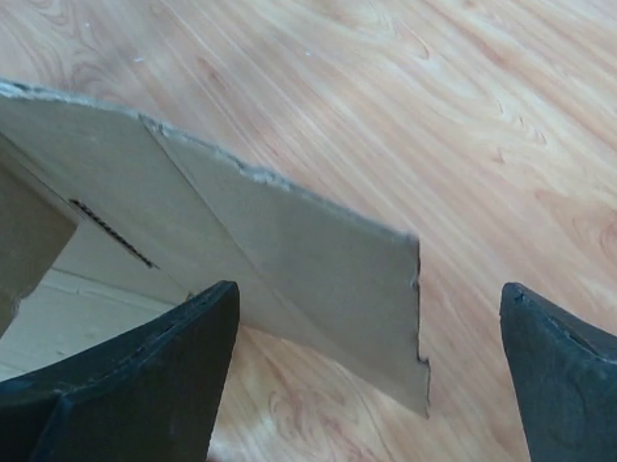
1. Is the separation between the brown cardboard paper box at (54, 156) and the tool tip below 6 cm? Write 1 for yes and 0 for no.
0
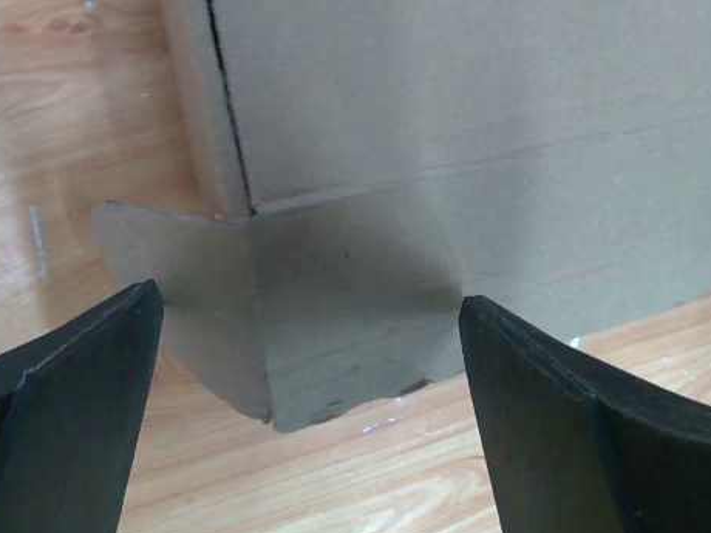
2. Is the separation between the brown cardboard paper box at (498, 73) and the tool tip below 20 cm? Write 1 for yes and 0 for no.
1
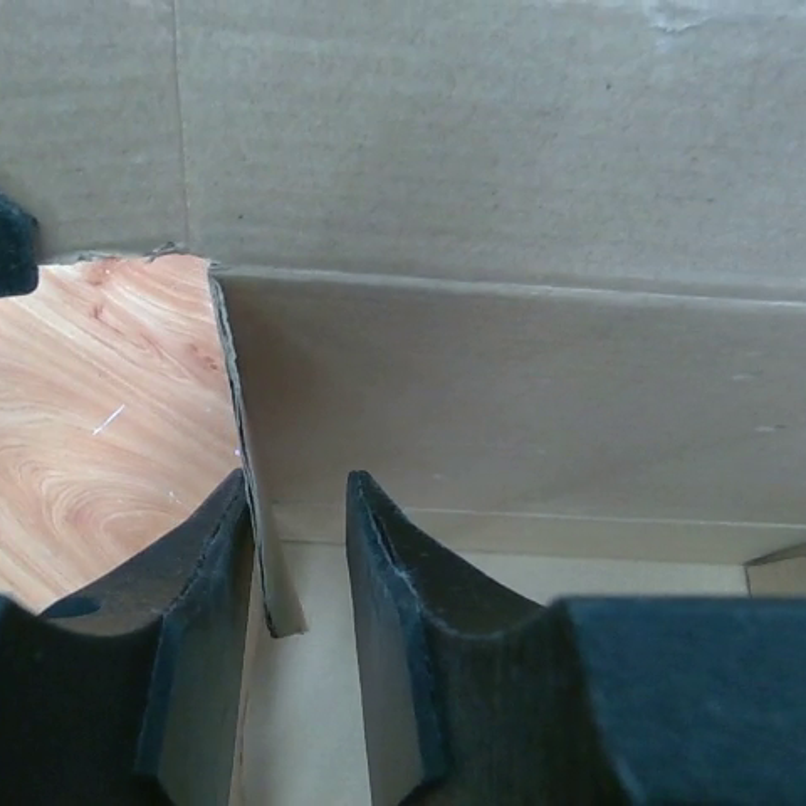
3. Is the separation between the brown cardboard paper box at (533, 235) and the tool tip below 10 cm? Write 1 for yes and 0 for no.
1
